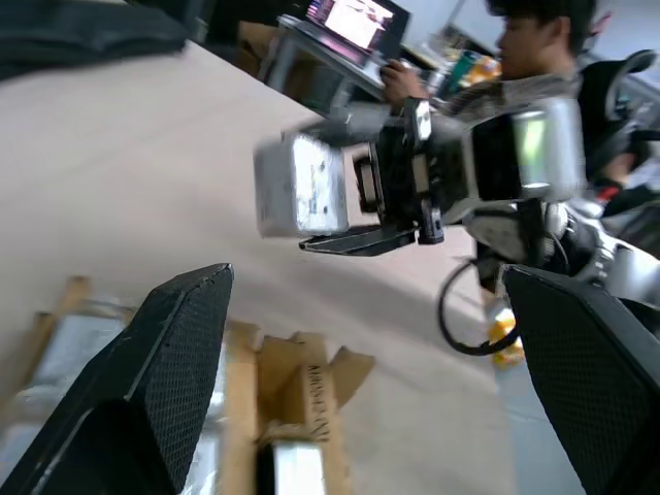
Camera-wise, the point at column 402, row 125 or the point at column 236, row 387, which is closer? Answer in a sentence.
Comparing the point at column 402, row 125 with the point at column 236, row 387, the nearer to the camera is the point at column 236, row 387.
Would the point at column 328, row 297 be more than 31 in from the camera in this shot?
Nope
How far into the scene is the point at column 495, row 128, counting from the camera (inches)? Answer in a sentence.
Seen from the camera, the point at column 495, row 128 lies at a depth of 7.2 in.
